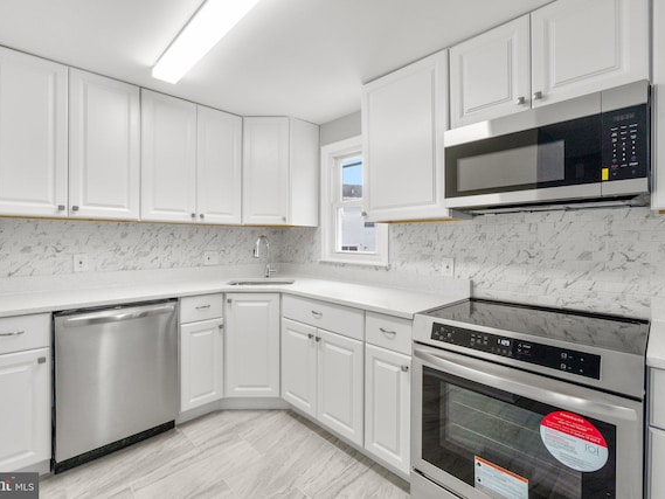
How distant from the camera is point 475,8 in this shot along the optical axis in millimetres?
1533

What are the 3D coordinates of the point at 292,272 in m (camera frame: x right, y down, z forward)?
(-0.39, 0.23, 3.35)

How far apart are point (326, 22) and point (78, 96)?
62.4 inches

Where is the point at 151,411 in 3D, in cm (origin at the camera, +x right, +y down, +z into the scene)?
(-112, 100, 212)

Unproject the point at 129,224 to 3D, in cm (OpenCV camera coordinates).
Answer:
(-154, -19, 260)

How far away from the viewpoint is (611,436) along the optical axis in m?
1.09

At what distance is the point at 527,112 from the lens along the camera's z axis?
149cm

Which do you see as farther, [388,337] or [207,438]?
[207,438]

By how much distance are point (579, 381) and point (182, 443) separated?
214 centimetres

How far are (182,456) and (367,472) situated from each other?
1072 millimetres

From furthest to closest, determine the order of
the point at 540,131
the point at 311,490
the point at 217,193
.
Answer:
1. the point at 217,193
2. the point at 311,490
3. the point at 540,131

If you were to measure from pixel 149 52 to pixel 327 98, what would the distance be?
117cm

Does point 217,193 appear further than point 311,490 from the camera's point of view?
Yes

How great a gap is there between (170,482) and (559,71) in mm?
2697

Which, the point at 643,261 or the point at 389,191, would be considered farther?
the point at 389,191

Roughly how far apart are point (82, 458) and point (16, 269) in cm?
123

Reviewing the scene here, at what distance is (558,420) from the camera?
1.19 metres

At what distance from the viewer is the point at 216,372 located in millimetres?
2419

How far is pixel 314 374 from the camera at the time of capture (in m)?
2.19

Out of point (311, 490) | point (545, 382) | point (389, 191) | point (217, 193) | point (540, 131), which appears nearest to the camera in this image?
point (545, 382)

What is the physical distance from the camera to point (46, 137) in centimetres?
198

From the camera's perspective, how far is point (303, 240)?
10.7ft

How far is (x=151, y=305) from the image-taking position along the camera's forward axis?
2117 mm
